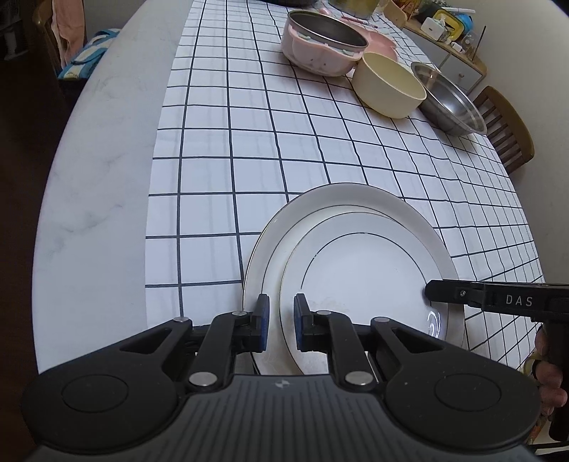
Out of point (495, 295) and point (301, 84), which one is the farther away?
Answer:
point (301, 84)
How far away does point (224, 20) sit from the point where this was shot, in cm?
Answer:
35.6 cm
Tell me the distance between the camera and point (301, 420). [cm]
Answer:
4.6 cm
Guess how far point (253, 131) is from the lens. [cm]
Answer:
25.7 cm
depth of point (287, 207) relative to point (198, 338), how much more
[cm]
Answer:
9.3 cm
I'd like to know the distance between point (495, 295) and point (224, 20). [cm]
Answer:
54.6 cm
Q: distance between point (301, 84) and point (253, 131), in cm?
Answer:
12.6 cm
Tell me the distance between point (287, 207) and point (301, 420). [cm]
Answer:
15.0 cm
